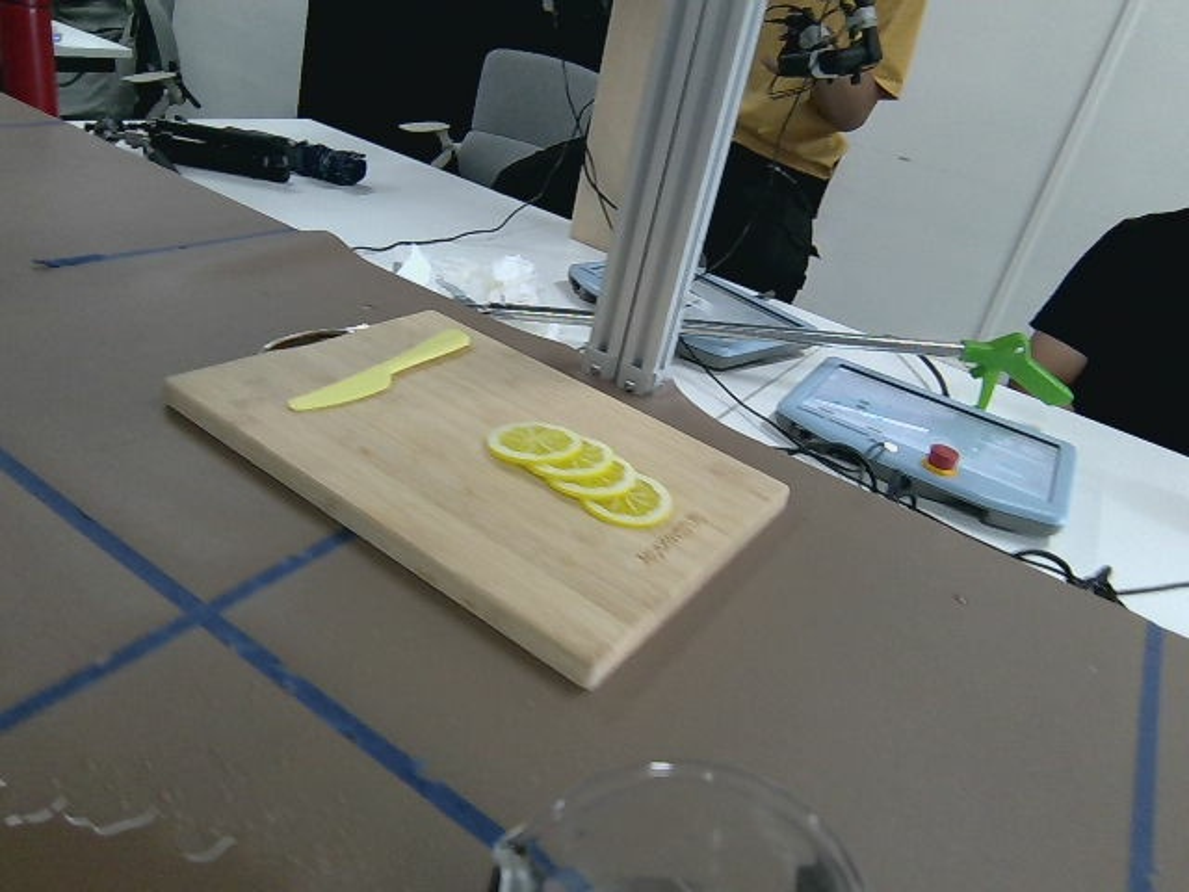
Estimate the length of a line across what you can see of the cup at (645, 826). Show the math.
Physical size ≈ 12.8 cm
Edge pixels: (521, 826), (823, 826)
Apparent size = 823 - 521 = 302 px
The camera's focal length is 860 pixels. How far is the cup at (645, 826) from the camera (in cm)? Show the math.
Distance = focal length × physical size / apparent size = 860 × 12.8 / 302 = 36.5 cm
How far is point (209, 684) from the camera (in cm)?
36.0
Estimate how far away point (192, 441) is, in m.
0.509
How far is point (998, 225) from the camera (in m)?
2.237
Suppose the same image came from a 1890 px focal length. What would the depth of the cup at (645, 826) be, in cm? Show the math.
Distance = focal length × physical size / apparent size = 1890 × 12.8 / 302 = 80.1 cm
